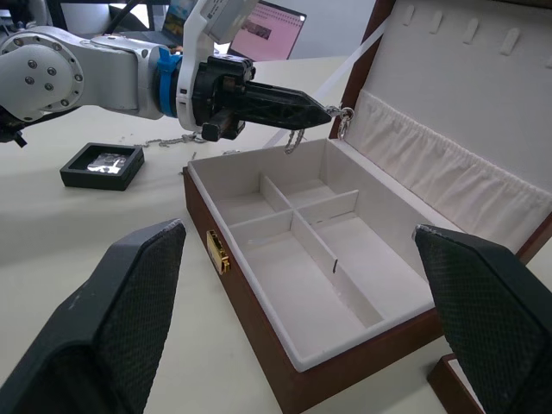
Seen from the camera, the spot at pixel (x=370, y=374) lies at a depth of 0.230 metres.
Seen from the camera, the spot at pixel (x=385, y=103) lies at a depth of 0.338 metres.
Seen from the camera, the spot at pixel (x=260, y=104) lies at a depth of 0.263 metres.
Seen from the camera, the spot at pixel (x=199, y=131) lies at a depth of 0.279 metres.
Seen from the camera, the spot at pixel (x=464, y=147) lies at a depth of 0.273 metres.
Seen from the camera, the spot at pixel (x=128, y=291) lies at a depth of 0.064 metres.
